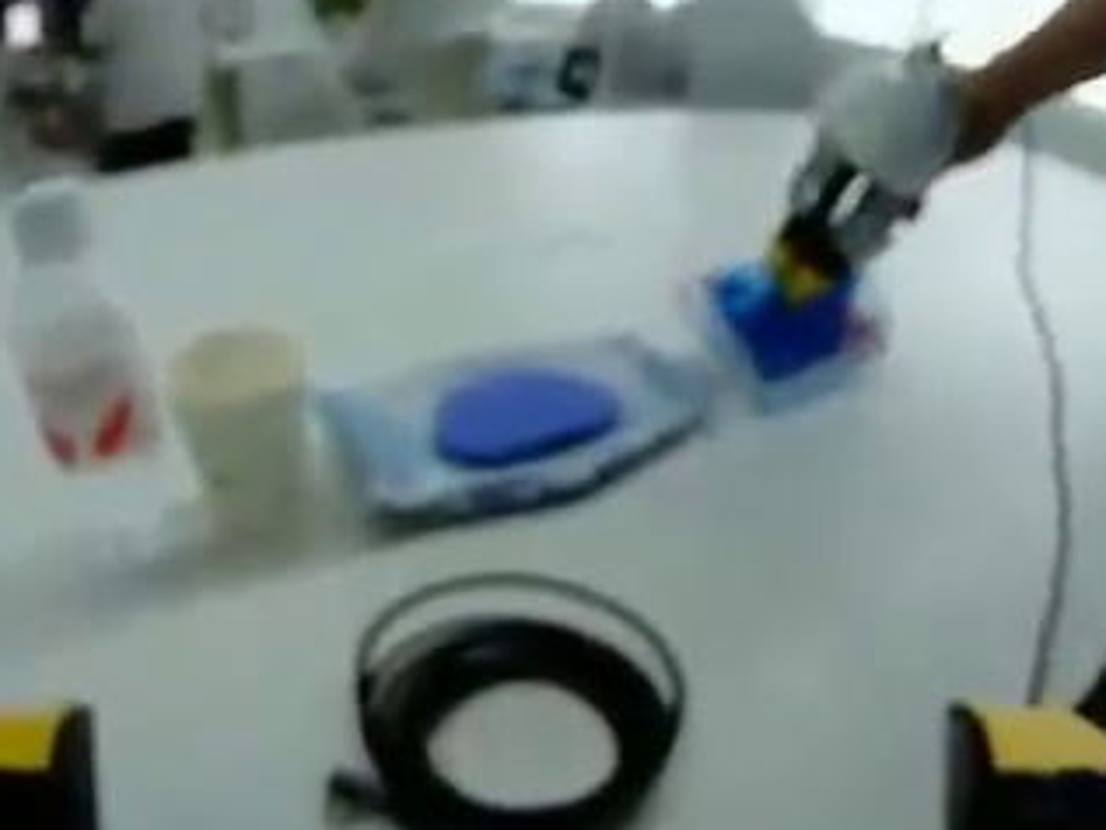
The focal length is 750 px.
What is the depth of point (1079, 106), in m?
1.735
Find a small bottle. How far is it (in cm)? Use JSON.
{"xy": [82, 362], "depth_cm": 26.0}
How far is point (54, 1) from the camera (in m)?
2.273
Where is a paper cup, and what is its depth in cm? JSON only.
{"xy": [239, 379], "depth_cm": 31.4}
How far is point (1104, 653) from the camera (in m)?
0.258
